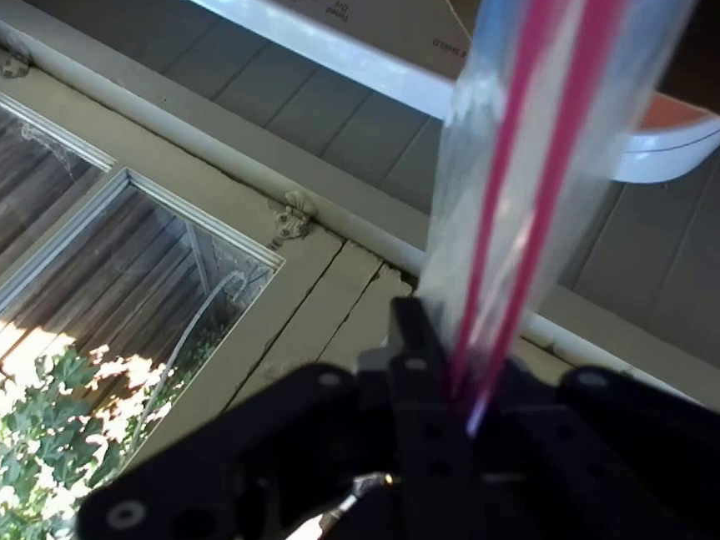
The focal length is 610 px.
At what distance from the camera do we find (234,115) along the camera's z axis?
2.349ft

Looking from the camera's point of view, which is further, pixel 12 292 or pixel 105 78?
pixel 105 78

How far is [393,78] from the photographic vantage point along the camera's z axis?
1.628 feet

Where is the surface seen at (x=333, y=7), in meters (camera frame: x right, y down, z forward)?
(-0.022, -0.208, 0.487)

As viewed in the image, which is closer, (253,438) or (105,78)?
(253,438)

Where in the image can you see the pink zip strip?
(555, 166)

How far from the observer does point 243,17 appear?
20.98 inches

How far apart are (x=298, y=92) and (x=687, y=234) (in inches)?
19.77

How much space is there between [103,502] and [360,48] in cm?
45.5

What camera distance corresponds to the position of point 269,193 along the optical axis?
714 millimetres

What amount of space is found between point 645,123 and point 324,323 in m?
0.35

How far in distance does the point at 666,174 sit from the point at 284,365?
378mm

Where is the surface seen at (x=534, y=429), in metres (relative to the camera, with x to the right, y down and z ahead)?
(0.027, 0.025, 0.100)

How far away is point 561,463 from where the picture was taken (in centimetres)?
9.3

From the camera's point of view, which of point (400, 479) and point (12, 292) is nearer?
point (400, 479)

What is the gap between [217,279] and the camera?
2.424ft

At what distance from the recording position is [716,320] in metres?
0.69

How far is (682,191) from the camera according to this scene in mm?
775
